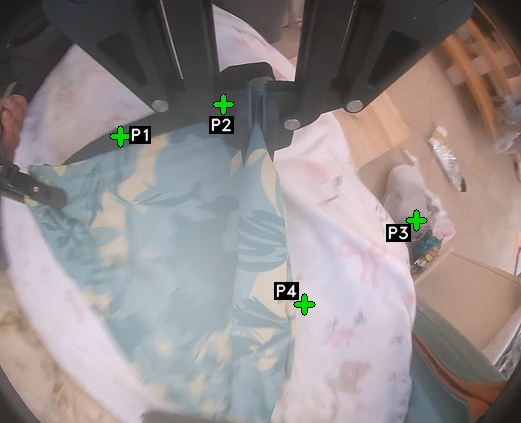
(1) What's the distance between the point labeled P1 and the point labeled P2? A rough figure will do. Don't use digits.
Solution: Twelve centimetres.
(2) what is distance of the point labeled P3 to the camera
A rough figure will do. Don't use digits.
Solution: Forty-five centimetres.
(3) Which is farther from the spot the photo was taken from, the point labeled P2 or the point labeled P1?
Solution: The point labeled P1.
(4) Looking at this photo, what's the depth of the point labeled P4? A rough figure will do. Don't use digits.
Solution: Fourteen centimetres.
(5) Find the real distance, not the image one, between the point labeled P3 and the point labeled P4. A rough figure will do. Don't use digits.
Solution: Fifty-three centimetres.
